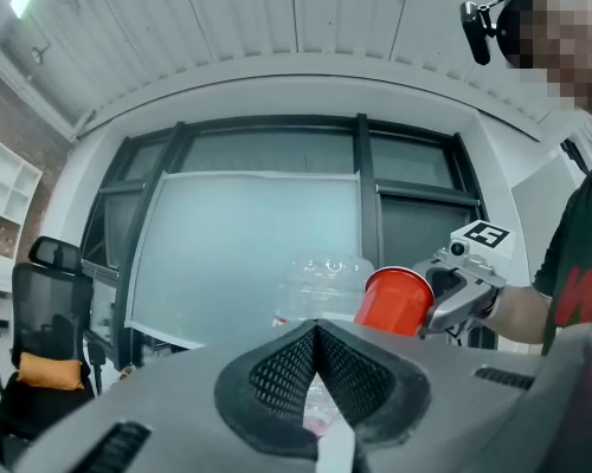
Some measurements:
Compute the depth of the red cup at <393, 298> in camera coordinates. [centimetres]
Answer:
14.0 centimetres
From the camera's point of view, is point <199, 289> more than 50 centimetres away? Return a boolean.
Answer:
true
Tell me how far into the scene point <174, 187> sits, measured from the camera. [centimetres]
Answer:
130.5 centimetres
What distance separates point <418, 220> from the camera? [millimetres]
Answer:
1078 millimetres
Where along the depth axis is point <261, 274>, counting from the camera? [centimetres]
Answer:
104.5 centimetres
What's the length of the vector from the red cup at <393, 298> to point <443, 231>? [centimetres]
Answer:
132.0 centimetres
